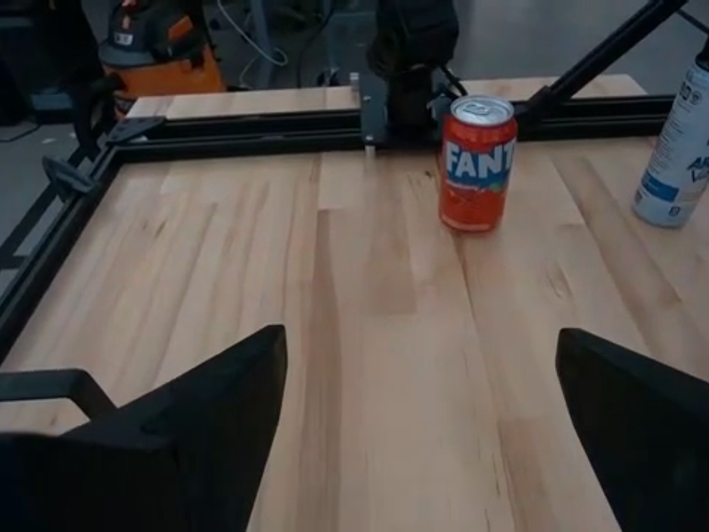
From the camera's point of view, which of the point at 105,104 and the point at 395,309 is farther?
the point at 105,104

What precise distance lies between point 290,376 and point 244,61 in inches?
120.08

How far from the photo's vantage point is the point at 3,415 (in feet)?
1.220

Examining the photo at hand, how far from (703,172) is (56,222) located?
63.7cm

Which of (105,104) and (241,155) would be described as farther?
(105,104)

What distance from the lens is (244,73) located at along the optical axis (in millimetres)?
2891

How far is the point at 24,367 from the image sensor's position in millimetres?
404

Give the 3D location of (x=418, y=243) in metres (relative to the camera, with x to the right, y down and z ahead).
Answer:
(0.065, -0.023, 0.473)

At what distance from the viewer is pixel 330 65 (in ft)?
8.990

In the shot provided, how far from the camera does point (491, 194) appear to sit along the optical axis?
17.09 inches

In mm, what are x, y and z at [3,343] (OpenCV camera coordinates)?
(-290, 65, 416)

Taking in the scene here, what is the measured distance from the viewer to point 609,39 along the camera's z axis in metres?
0.517

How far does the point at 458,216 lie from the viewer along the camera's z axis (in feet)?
1.505

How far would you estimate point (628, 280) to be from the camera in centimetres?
41.7

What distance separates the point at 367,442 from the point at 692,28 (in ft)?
12.978

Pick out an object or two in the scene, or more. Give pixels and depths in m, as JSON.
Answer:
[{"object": "orange Fanta can", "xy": [477, 164], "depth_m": 0.412}]

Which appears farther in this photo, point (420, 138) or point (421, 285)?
point (420, 138)

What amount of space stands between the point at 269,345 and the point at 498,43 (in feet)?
11.056
